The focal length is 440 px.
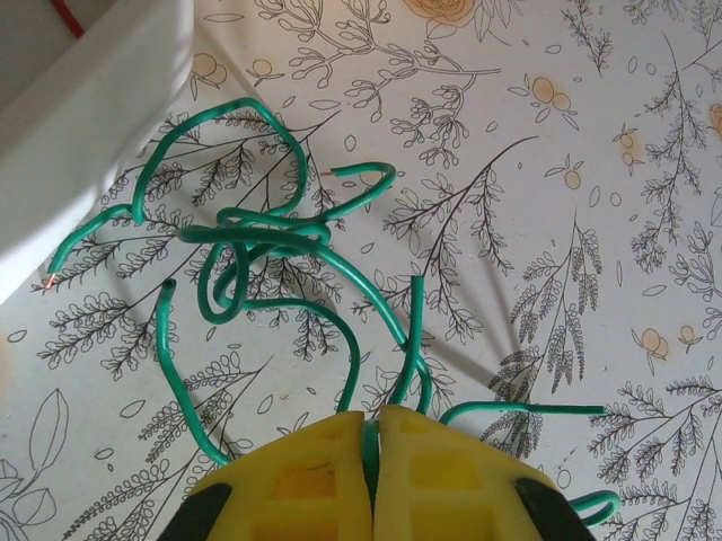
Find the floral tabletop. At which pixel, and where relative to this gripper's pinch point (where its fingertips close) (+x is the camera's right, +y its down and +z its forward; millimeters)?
[564,281], offset (77, -30, 79)

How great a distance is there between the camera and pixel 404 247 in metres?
0.157

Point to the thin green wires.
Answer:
(260, 231)

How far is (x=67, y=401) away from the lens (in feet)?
0.392

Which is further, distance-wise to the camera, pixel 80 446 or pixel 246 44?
pixel 246 44

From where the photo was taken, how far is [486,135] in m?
0.178

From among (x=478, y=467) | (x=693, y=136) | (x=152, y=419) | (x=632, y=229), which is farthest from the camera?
(x=693, y=136)

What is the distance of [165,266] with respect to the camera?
13.4 cm

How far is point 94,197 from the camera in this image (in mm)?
130

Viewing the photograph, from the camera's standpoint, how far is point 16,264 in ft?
0.362

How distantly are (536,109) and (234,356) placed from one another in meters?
0.158

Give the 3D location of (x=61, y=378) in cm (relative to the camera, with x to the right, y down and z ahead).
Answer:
(-8.4, 3.0, 12.0)

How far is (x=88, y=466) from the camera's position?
0.118 metres

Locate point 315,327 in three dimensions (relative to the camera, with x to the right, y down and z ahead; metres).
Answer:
(-0.016, 0.018, 0.143)

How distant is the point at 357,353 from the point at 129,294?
7.2 cm

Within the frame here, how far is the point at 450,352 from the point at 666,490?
0.332 feet

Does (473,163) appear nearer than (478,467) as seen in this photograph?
No

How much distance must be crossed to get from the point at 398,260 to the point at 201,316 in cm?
6.8

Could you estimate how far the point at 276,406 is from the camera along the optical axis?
134 millimetres
